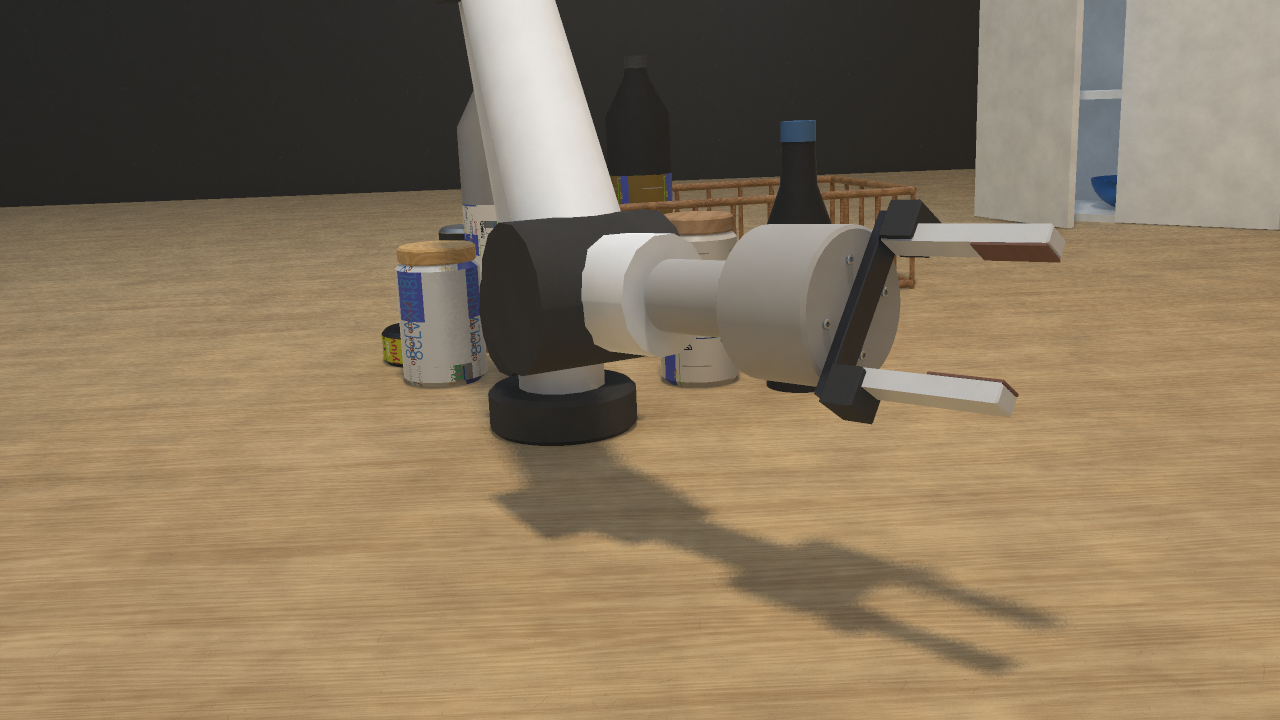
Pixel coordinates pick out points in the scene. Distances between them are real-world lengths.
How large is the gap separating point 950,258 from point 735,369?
82.0 centimetres

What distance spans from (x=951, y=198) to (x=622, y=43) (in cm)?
128.7

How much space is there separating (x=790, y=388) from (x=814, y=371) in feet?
1.532

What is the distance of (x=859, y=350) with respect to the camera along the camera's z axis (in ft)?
1.769

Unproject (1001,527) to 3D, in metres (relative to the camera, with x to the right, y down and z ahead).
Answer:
(0.213, 0.099, 0.673)

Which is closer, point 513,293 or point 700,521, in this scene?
point 513,293

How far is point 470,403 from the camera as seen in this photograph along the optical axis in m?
1.001

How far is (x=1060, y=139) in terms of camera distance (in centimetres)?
201.3

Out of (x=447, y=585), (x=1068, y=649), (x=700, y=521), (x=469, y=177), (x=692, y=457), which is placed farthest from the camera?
(x=469, y=177)

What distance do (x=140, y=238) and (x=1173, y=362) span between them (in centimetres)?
215.6

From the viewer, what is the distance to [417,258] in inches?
40.70

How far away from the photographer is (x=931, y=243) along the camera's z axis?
1.721 ft

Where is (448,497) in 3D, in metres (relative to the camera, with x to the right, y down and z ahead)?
(-0.128, 0.092, 0.762)

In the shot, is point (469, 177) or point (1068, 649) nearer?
point (1068, 649)

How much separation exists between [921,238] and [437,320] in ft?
1.980

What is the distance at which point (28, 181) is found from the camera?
356.9 centimetres

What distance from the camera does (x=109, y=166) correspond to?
356.3 cm

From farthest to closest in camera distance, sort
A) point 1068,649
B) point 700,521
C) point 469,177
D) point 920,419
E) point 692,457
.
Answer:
point 469,177 > point 920,419 > point 692,457 > point 700,521 > point 1068,649

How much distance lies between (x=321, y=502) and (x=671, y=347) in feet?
0.916

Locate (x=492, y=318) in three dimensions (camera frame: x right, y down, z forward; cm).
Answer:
(-8.9, -2.5, 69.3)

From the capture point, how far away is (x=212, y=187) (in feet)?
11.753

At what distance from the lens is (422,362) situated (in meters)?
1.053
